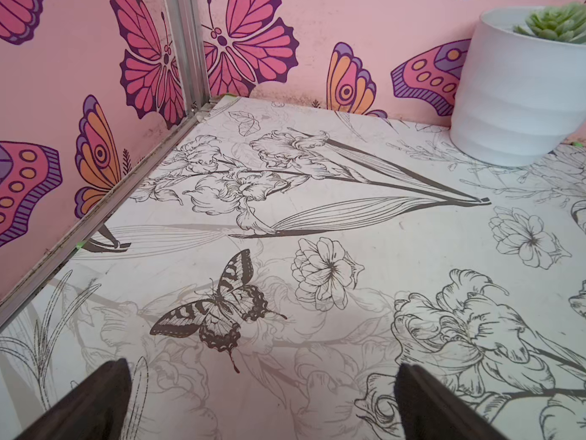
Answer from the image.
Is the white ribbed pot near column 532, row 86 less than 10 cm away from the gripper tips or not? no
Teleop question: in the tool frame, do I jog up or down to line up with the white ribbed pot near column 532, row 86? up
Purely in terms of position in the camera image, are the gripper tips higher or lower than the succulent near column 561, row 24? lower
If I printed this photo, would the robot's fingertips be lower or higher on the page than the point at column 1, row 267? lower
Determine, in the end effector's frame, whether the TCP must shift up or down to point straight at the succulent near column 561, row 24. up
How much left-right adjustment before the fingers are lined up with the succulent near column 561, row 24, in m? right 0.259 m
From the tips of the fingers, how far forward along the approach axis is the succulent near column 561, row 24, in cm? around 22.9 cm
